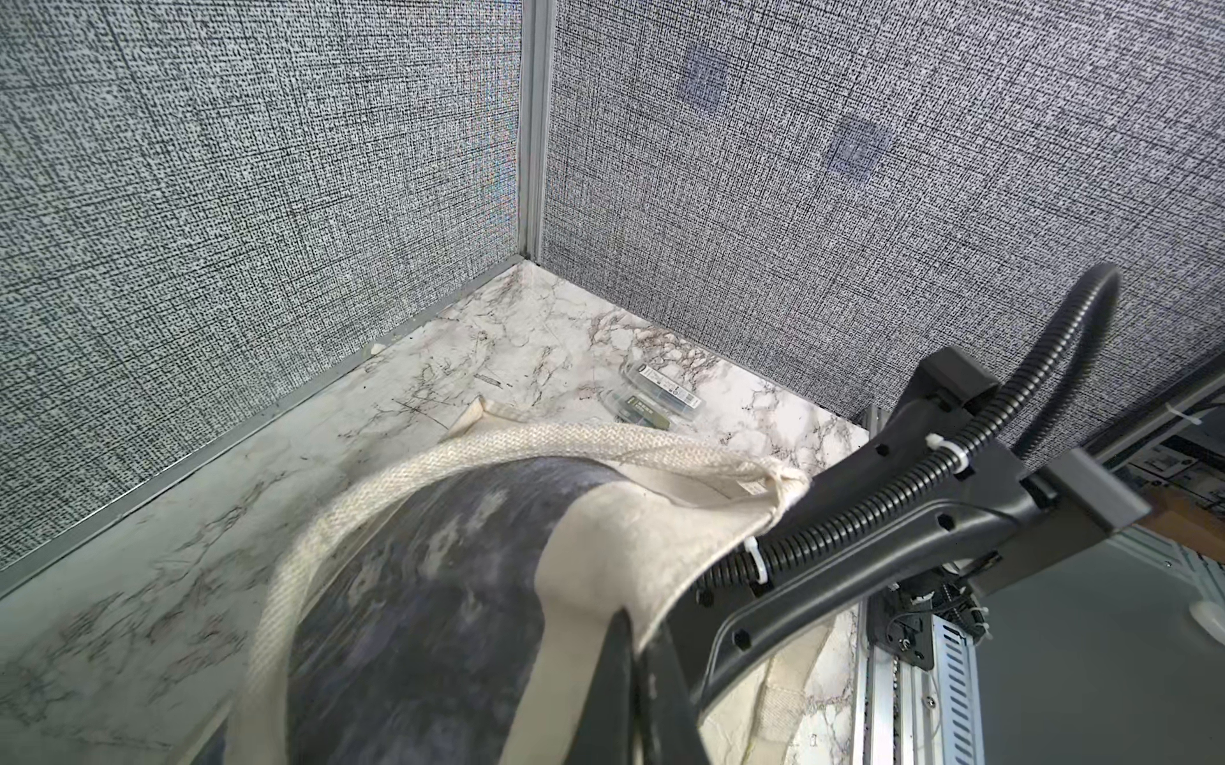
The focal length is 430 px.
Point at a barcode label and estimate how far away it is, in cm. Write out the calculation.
Pixel: (648, 373)
Opposite edges: (641, 367), (699, 406)
Size in the image = sqrt((699 - 641)^2 + (406 - 367)^2) = 70 px
Actual size: about 10.8 cm
Depth = focal length * actual size / size in the image = 430 * 10.8 / 70 = 66.3 cm
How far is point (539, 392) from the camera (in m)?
0.606
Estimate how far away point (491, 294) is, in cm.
72.5
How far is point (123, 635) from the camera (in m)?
0.337
